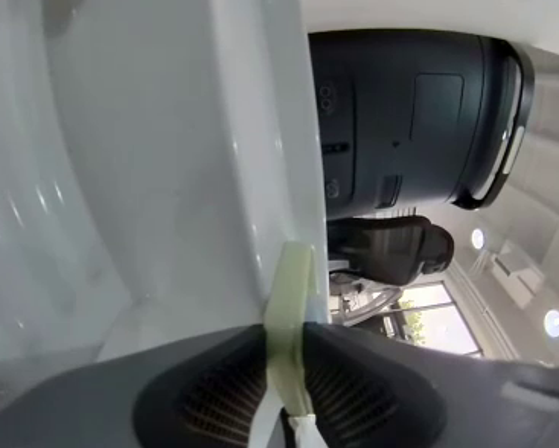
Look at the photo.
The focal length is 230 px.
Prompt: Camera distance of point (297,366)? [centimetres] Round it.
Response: 10 centimetres

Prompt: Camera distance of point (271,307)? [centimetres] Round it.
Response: 10 centimetres

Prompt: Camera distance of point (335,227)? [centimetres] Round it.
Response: 102 centimetres

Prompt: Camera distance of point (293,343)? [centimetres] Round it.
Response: 10 centimetres

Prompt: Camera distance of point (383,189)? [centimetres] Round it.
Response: 57 centimetres

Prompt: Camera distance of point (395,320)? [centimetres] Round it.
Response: 509 centimetres

